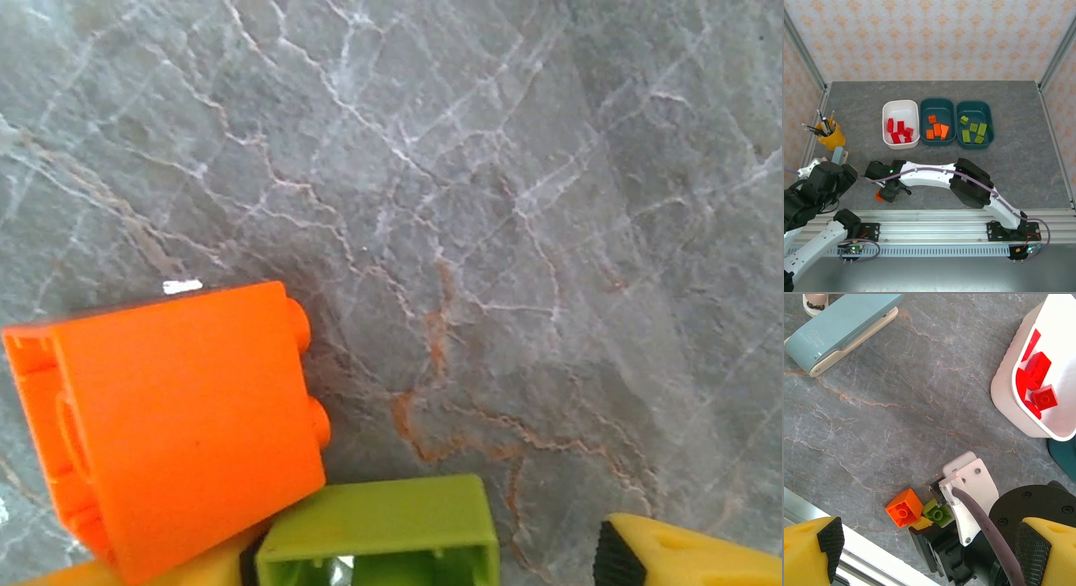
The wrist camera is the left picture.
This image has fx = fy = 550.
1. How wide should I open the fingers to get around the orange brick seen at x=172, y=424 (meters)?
0.041 m
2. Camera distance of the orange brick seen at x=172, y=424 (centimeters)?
6.6 cm
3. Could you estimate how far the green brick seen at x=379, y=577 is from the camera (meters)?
0.077 m
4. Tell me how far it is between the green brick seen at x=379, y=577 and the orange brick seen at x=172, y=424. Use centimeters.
3.5 cm
